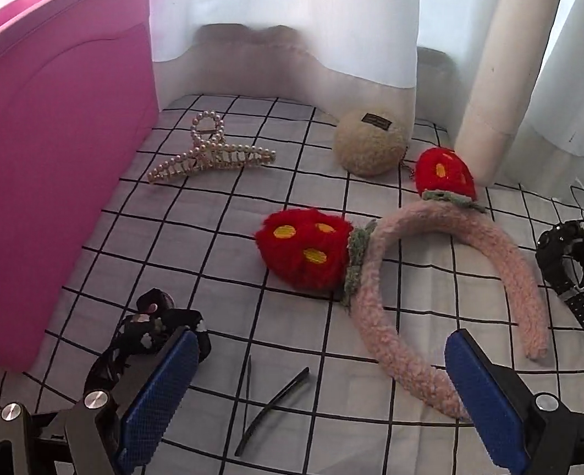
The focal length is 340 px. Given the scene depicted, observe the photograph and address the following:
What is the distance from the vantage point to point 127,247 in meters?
0.247

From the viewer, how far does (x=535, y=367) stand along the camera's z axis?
190mm

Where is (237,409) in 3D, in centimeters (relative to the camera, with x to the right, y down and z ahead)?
(-3.5, 10.3, 18.2)

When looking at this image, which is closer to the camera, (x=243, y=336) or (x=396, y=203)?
(x=243, y=336)

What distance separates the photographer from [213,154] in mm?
290

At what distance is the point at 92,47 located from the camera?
18.2cm

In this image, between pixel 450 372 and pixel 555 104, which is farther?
pixel 555 104

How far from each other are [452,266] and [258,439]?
0.619 feet

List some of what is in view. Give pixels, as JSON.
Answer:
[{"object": "pink bin", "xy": [9, 178]}]

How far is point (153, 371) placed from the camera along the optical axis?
0.084 m

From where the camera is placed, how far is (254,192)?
28.1 centimetres

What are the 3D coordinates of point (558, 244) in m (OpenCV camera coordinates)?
(0.213, 0.006, 0.209)

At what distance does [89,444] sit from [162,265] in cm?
19.3

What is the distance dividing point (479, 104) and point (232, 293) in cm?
26.0

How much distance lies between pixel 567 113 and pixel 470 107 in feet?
0.319

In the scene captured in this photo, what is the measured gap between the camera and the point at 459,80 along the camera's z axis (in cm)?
29.5

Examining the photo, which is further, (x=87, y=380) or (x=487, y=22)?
(x=487, y=22)

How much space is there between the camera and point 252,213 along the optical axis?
268 mm
